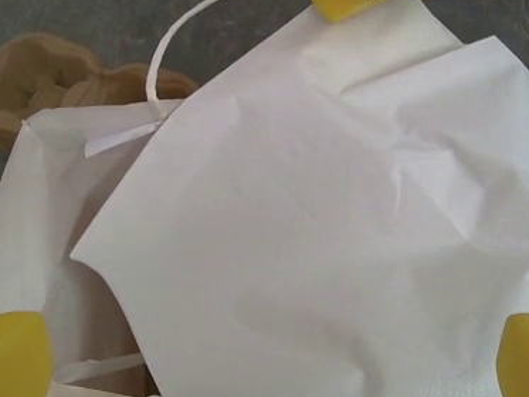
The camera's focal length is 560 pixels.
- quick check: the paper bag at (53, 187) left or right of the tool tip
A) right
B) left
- B)
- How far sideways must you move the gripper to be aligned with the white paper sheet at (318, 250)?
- Right by 0.7 inches
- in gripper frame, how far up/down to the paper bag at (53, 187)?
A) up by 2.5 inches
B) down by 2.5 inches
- B)
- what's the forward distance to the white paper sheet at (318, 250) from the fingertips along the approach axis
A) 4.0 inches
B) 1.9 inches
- A)
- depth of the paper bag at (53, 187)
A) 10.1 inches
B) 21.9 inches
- A)
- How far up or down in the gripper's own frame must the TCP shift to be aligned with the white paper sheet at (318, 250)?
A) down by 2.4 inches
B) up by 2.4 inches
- A)
